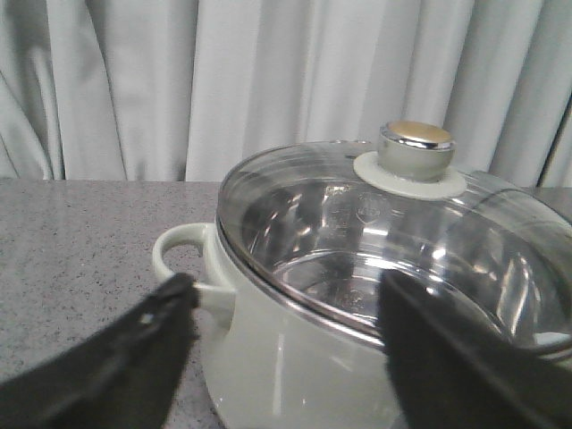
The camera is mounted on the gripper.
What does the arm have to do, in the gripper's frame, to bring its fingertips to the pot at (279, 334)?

left 2 mm; down 66 mm; forward 80 mm

